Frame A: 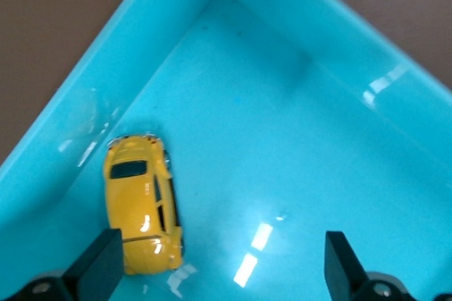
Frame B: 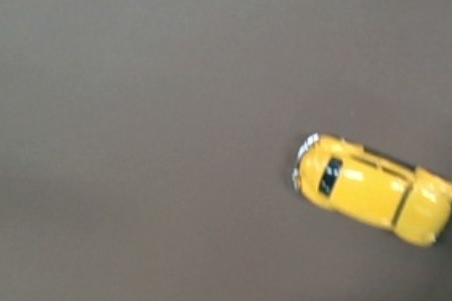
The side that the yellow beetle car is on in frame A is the left.
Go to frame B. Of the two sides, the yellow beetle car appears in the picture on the right.
